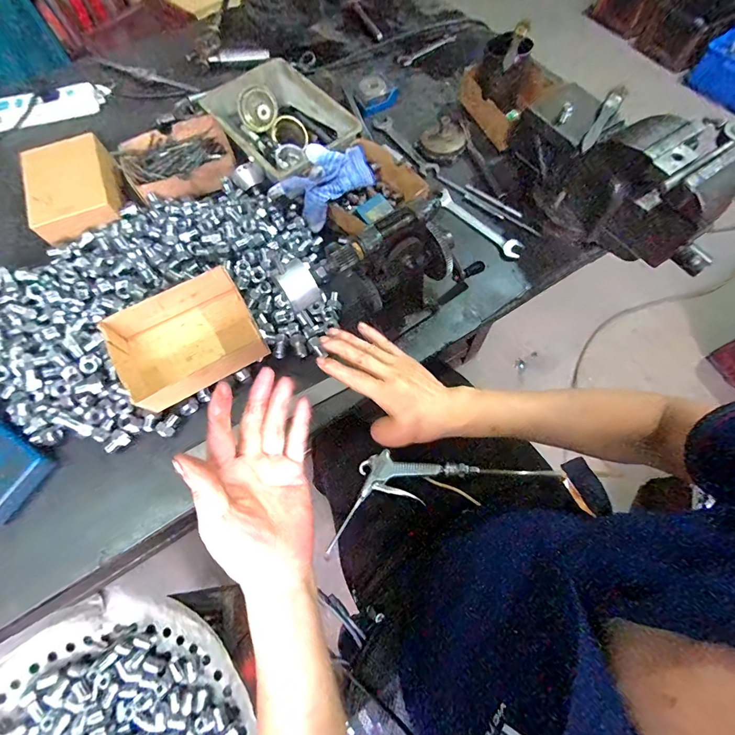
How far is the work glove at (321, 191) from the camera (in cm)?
57.4
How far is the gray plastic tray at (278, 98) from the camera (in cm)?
64.3
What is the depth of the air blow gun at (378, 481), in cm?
57.2
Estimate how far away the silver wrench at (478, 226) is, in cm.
59.9
